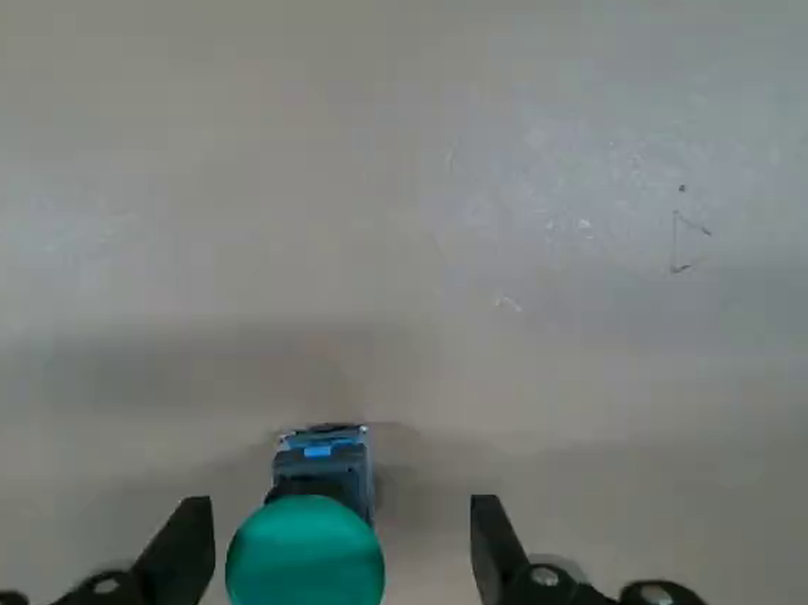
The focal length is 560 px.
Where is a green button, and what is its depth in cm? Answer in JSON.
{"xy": [306, 561], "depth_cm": 13.2}
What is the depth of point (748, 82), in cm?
19.3
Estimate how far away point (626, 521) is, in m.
0.203
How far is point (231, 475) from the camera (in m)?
0.207
